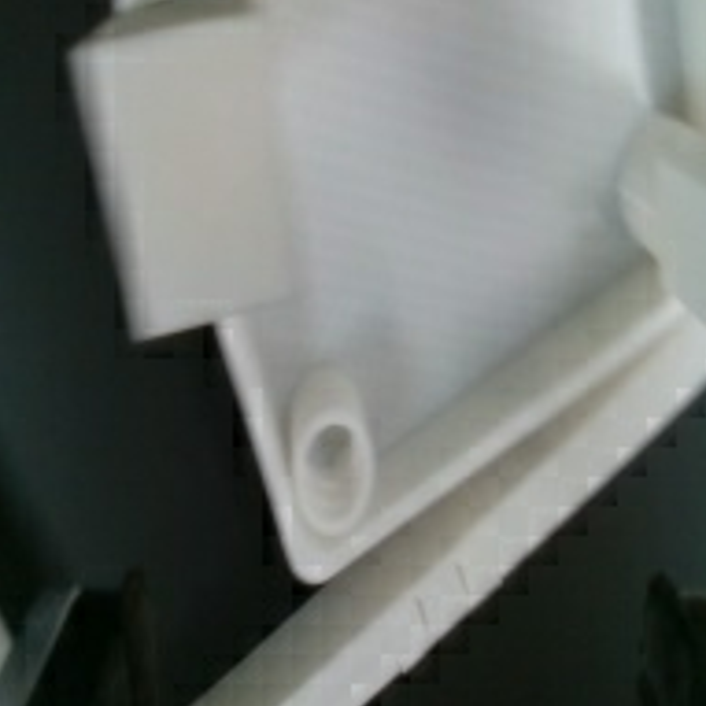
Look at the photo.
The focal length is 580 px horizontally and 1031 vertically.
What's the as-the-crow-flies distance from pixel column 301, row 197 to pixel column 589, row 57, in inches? 5.0
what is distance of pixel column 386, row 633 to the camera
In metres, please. 0.261
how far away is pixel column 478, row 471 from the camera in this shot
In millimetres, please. 262
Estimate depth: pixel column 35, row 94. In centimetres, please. 21.5
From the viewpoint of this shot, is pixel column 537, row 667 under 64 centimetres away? Yes.
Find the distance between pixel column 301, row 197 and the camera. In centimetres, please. 24.0
